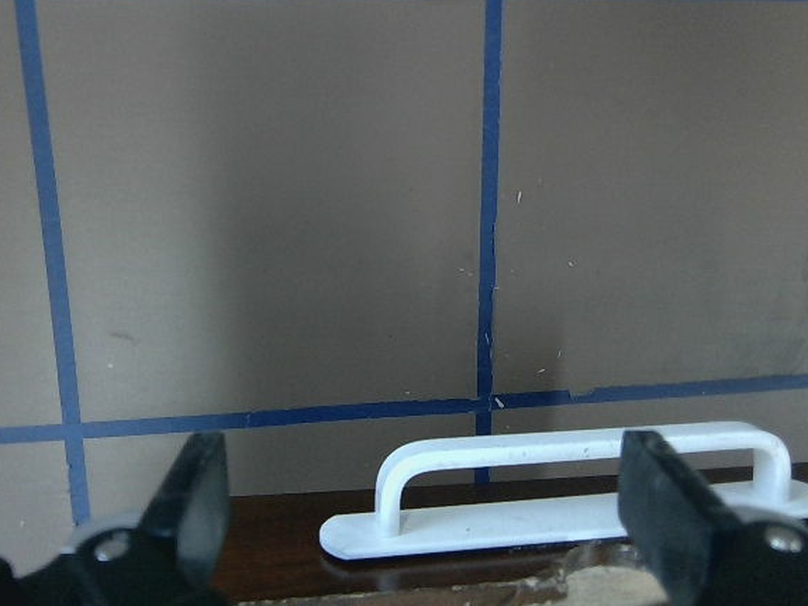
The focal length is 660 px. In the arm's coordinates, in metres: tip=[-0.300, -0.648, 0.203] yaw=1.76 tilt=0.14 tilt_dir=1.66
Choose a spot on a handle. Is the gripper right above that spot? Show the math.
Handle: pixel (415, 458)
Going straight down, the gripper lands at: (350, 261)
Error right in the picture ~ 0.010 m
Error up in the picture ~ -0.043 m
Picture right, in the arm's axes = (cos(yaw), sin(yaw)) = (cos(1.76), sin(1.76)) = (-0.188, 0.982)
Picture up, in the arm's axes = (-sin(yaw), cos(yaw)) = (-0.982, -0.188)
Move = error right * picture right + error up * picture up = 0.010 * (-0.188, 0.982) + (-0.043) * (-0.982, -0.188) = (0.040, 0.018) m
New position = tip + move = (-0.300, -0.648) + (0.040, 0.018) = (-0.260, -0.630) m
Length of the move = sqrt(0.040**2 + 0.018**2) = 0.044 m
Lined up (within 0.02 m)? 0.044 >= 0.02, so no
